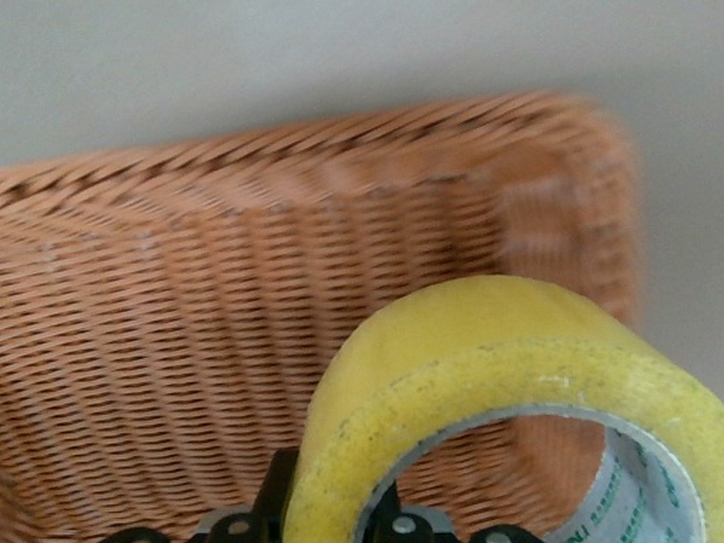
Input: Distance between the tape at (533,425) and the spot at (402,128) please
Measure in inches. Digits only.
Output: 6.4
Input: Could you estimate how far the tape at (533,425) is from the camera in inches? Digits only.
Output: 10.5
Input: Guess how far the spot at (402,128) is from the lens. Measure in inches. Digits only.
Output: 7.4
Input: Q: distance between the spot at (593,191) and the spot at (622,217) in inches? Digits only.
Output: 0.5
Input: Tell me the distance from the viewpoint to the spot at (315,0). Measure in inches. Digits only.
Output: 8.6
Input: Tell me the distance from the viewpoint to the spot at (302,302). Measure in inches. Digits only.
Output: 10.3
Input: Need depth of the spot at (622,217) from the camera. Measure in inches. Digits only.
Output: 7.2
